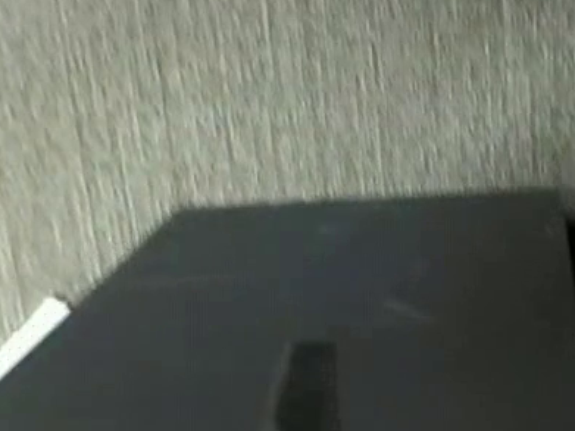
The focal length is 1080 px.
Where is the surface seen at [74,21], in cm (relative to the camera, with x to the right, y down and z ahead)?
(-18.1, -16.7, 98.7)

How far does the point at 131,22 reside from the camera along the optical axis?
3.206 feet

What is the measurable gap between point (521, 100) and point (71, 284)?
457 millimetres

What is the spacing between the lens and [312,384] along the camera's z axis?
0.487 ft

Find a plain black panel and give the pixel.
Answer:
(386, 311)

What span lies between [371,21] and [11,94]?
1.090 ft

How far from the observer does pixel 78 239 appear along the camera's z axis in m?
1.045

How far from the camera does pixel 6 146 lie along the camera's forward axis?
3.394ft

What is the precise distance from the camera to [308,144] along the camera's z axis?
975 millimetres

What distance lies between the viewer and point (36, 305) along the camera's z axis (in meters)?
1.074

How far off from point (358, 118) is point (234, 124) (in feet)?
0.364

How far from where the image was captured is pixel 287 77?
37.85 inches

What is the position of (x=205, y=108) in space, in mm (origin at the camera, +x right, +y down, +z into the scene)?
(-70, -94, 985)

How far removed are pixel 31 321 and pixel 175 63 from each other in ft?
0.932

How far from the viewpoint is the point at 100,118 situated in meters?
1.008
